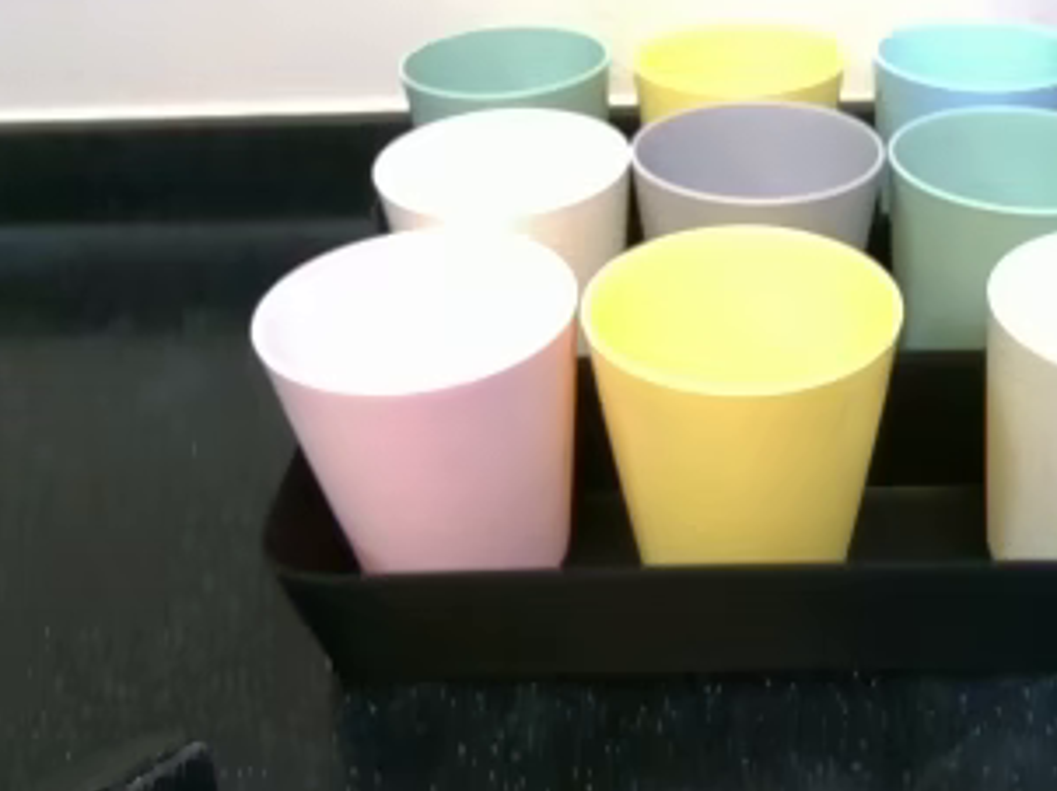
The yellow cup near (743, 316) won't move. To reach it, does the black tray near (922, 607) go up or down in the image?
Up
Which way does the pink cup near (411, 330) have to go in the picture to reach the black tray near (922, 607)? Up or down?
Down
Can you confirm whether the yellow cup near (743, 316) is narrower than 0.15 meters? Write 1 for yes and 0 for no.
1
Where the pink cup near (411, 330) is the reference, is the yellow cup near (743, 316) right or left of it in the photo?
Right
Across the image, toward the pink cup near (411, 330), which way does the black tray near (922, 607) need to go? Left or right?
Left
